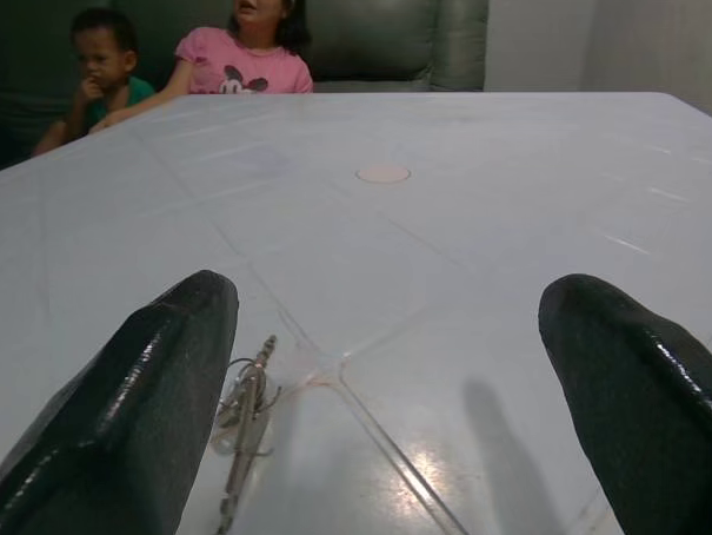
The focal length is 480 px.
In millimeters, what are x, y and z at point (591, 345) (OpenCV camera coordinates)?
(41, 14, 83)

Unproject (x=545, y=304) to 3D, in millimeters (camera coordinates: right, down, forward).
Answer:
(40, 8, 102)

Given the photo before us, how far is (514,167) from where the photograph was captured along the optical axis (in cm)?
41.4

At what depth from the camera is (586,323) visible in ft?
0.28

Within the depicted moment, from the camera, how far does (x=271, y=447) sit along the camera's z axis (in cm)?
16.8

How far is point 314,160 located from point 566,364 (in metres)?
0.38

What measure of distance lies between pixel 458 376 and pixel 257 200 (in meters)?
0.23

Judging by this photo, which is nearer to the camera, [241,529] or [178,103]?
[241,529]

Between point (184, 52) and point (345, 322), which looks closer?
point (345, 322)

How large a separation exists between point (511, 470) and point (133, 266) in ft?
0.76

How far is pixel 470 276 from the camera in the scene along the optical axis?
0.862ft

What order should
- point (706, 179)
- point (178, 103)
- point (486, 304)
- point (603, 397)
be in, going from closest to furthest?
point (603, 397), point (486, 304), point (706, 179), point (178, 103)

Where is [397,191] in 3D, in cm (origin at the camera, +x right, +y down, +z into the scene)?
(3.2, -6.0, 37.5)

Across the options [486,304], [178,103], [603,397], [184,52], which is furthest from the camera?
[184,52]

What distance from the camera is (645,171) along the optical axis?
0.40 m

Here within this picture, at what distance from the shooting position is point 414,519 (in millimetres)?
147

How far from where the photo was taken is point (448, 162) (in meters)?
0.43

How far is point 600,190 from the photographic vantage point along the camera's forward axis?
0.37 meters

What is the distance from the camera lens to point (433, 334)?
0.22 meters

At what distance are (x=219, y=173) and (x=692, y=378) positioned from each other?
41.0 centimetres

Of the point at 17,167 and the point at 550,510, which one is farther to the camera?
the point at 17,167

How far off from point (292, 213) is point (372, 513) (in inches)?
9.12

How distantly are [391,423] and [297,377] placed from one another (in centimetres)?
4.5
